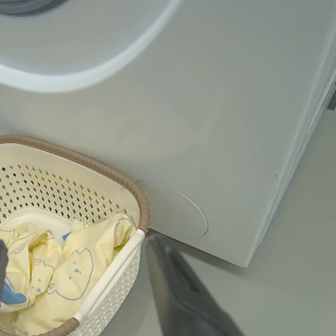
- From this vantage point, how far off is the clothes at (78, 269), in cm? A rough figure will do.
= 39
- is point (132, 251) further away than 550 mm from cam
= no
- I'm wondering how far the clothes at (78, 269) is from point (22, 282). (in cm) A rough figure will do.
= 7
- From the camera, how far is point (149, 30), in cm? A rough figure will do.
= 29
